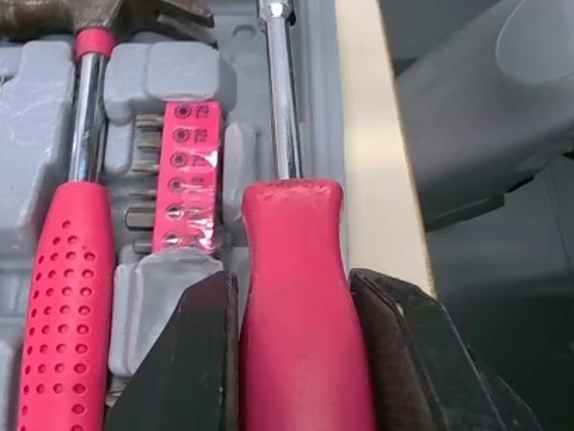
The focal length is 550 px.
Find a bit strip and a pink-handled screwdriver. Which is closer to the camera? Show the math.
Bit strip: at (191, 171), depth ≈ 14.7 cm
Pink-handled screwdriver: at (308, 388), depth ≈ 7.1 cm
Depths: 7.1 < 14.7
Answer: pink-handled screwdriver
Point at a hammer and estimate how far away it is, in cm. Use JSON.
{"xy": [77, 3], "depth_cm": 16.7}
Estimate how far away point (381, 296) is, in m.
0.083
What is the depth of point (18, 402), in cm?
12.9
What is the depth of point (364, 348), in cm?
7.9
